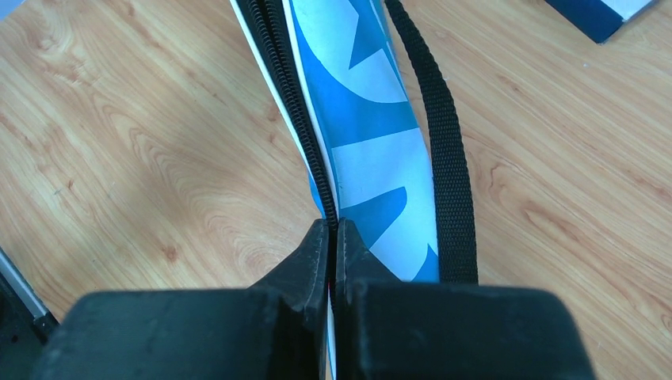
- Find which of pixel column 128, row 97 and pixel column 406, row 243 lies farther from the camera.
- Pixel column 128, row 97 is farther.
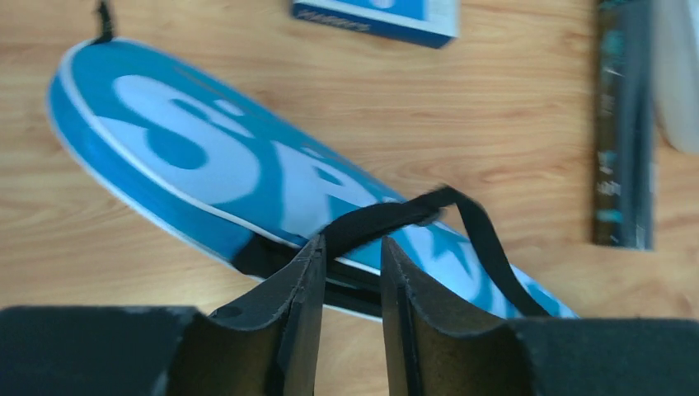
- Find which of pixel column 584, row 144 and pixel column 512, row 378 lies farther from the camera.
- Pixel column 584, row 144 is farther.
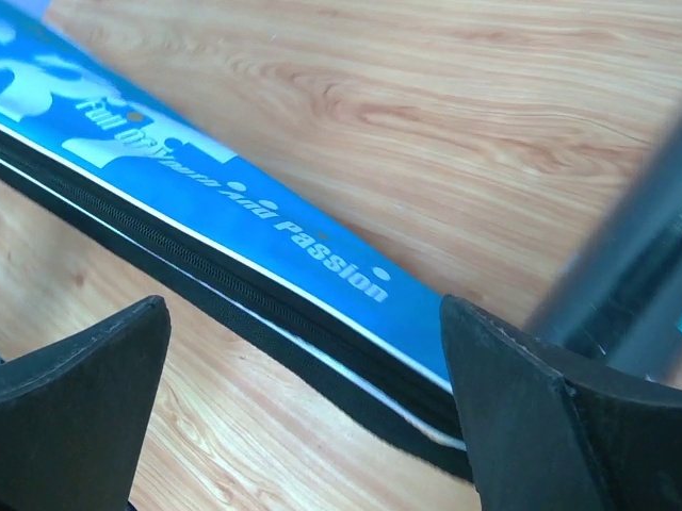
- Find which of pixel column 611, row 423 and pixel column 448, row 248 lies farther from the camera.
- Pixel column 448, row 248 is farther.
